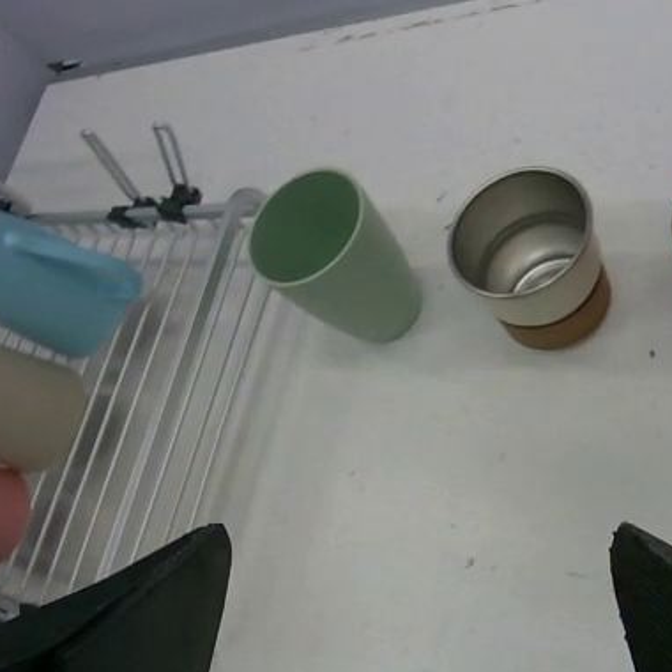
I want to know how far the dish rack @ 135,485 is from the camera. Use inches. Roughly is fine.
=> 21 in.
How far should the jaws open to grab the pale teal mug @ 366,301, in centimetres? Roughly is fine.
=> 7 cm.
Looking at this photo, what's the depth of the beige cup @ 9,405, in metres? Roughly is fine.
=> 0.47 m.
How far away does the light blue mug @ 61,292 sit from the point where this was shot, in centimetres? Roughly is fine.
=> 49 cm.
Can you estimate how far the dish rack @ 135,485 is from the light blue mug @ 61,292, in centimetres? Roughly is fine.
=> 15 cm.
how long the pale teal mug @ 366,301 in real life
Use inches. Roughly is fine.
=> 5 in.
